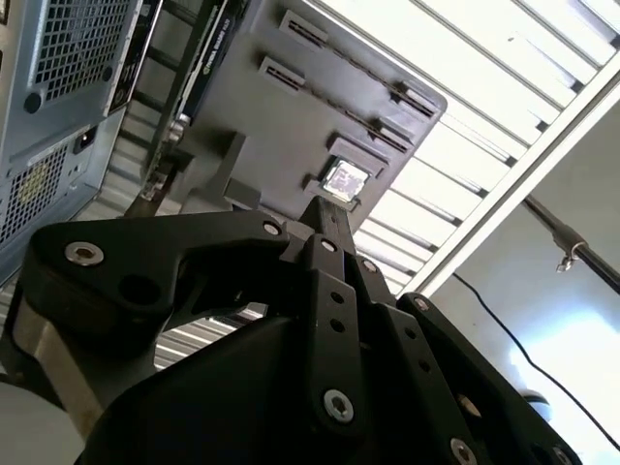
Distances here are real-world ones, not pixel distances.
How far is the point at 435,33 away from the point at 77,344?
13.15 inches

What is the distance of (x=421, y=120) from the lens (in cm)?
33.6

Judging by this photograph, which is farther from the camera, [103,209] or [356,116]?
[103,209]

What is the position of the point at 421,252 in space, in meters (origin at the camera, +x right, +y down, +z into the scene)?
(0.126, 0.023, 0.427)

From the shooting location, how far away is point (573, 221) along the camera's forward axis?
130.9 cm

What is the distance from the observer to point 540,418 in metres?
0.085

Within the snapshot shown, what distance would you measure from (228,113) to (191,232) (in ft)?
0.880

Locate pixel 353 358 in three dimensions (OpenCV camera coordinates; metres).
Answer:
(0.009, 0.025, 0.074)

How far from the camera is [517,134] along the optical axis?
35.6 cm

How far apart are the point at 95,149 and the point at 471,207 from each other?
1.209ft

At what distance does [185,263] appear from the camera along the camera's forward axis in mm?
86

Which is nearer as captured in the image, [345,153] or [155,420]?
[155,420]

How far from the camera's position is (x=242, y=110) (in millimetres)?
333

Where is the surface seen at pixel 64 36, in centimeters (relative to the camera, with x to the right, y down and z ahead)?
(-11.9, -9.5, 18.4)

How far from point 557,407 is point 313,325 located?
8.252ft

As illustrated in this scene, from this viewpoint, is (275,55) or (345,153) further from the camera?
(345,153)

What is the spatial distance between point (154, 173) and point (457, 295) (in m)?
1.493

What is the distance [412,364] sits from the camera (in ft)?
0.261

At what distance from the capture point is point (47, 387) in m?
0.074

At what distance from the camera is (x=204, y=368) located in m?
0.066

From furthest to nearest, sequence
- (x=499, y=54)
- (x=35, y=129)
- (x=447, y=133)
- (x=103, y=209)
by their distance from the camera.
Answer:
(x=103, y=209) → (x=447, y=133) → (x=499, y=54) → (x=35, y=129)

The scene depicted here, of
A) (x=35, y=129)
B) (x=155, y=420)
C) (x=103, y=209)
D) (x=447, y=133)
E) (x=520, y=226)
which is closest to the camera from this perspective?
(x=155, y=420)

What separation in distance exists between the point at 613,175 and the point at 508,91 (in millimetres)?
1190
